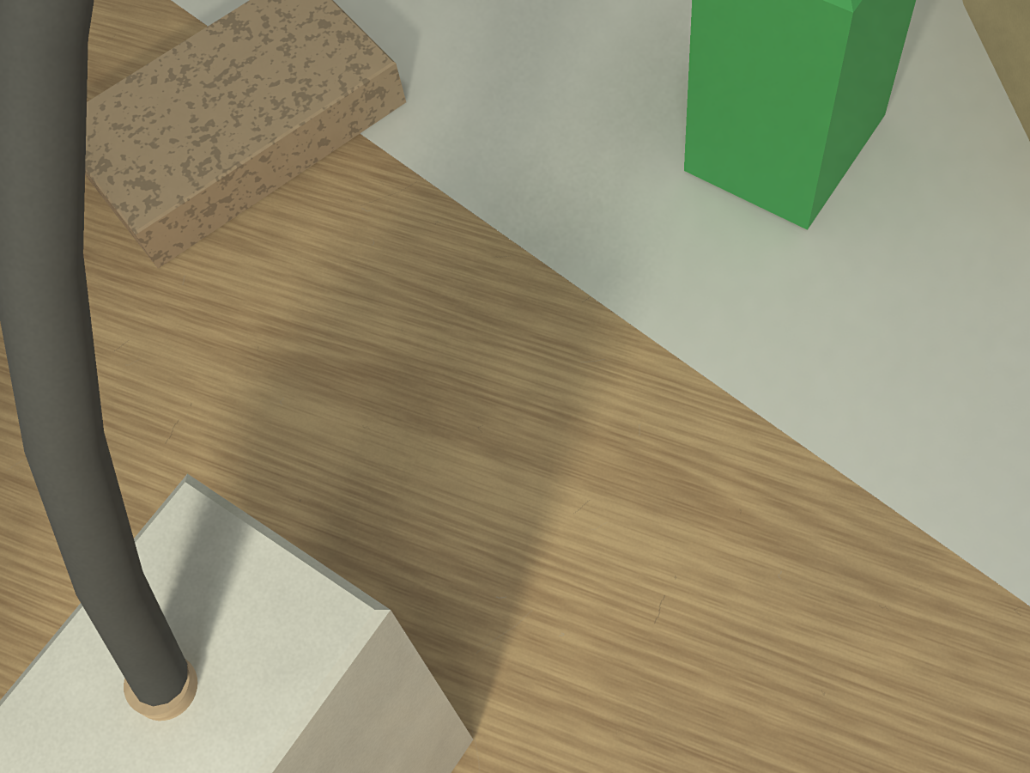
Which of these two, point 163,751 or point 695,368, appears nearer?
point 163,751

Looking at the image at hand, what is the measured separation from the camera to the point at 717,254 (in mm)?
440

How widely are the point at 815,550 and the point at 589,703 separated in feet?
0.281

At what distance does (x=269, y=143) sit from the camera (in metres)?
0.451

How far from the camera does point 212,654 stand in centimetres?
24.7

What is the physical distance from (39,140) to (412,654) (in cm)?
16.5

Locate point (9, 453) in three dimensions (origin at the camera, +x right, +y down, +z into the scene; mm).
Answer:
(-176, 23, 431)

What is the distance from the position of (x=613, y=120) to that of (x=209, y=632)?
0.938 ft

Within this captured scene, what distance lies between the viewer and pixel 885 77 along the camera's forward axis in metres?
0.425

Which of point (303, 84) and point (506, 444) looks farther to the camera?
point (303, 84)

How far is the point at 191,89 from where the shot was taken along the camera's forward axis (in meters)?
0.466

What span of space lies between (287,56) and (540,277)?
13.1 centimetres

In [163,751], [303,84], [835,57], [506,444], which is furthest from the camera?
[303,84]

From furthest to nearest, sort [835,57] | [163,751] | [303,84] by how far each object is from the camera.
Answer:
[303,84]
[835,57]
[163,751]

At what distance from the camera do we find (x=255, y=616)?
25.0 centimetres

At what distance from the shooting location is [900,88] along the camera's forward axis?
46.5cm

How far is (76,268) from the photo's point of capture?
15.7 centimetres

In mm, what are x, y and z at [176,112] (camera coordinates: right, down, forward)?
(-126, -102, 461)

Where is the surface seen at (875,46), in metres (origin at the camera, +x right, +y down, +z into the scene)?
(0.113, -0.106, 0.388)

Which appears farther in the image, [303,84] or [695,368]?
[303,84]

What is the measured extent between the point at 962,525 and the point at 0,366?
0.335 m

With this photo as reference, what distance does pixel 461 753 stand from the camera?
0.366 m

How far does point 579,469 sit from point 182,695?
19.3 cm
